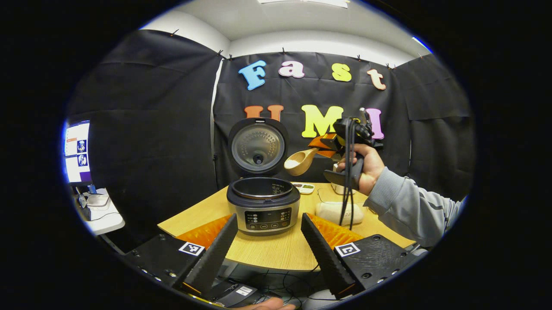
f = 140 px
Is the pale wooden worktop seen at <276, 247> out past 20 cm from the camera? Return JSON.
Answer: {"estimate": true}
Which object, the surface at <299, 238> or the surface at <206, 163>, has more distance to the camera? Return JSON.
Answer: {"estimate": "surface at <206, 163>"}
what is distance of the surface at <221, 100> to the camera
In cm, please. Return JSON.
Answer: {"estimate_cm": 103.1}
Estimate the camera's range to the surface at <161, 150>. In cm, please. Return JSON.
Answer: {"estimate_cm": 67.5}
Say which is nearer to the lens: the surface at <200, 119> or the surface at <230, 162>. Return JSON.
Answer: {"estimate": "surface at <230, 162>"}
